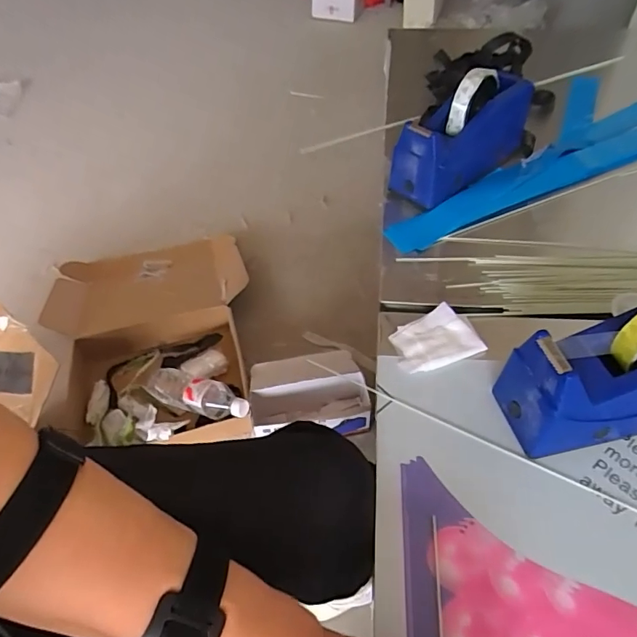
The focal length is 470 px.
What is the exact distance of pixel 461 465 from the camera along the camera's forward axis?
15.03 inches

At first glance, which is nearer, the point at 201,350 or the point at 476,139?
the point at 476,139

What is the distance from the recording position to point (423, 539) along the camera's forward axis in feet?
1.138

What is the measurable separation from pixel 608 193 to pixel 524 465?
1.330ft

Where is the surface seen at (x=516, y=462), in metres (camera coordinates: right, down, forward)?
(0.161, 0.116, 0.379)

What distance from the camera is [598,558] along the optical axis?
33.1cm

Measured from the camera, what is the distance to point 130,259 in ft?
4.004

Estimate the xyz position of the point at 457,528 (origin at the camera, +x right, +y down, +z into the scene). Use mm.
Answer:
(104, 157, 350)

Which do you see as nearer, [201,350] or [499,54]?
[499,54]

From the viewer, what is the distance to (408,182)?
0.577m

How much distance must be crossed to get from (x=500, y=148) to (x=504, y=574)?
1.690 feet

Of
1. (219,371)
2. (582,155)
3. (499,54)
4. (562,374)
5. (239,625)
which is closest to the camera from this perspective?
(239,625)

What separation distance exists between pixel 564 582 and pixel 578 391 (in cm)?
13.2

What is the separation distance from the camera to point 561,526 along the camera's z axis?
34.6 centimetres

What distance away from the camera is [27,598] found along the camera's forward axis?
0.216 m

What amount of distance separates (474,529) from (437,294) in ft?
0.787

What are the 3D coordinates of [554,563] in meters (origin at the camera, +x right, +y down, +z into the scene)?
(0.167, 0.174, 0.330)

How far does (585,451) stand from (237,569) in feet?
0.940

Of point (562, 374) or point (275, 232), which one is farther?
point (275, 232)

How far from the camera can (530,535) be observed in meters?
0.343

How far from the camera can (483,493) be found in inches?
14.37

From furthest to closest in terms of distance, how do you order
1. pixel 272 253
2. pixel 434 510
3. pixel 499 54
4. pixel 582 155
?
pixel 272 253, pixel 499 54, pixel 582 155, pixel 434 510

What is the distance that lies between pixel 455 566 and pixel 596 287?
0.327m
